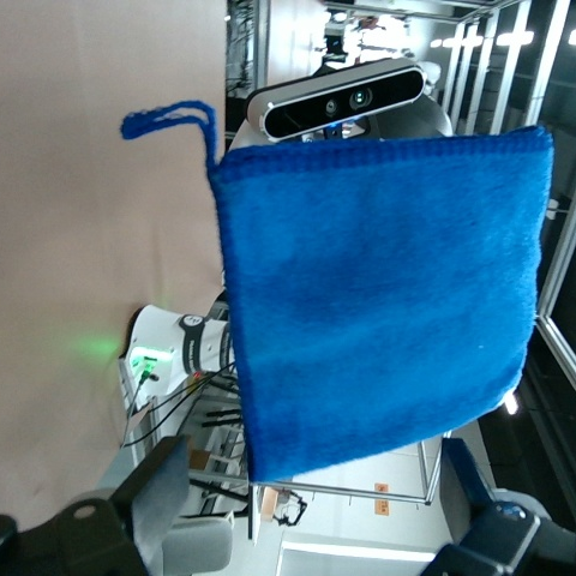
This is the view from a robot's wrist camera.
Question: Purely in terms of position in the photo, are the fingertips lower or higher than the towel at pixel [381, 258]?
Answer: Lower

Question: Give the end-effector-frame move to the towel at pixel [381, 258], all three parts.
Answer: Right: 0.021 m, up: 0.075 m, back: 0.024 m

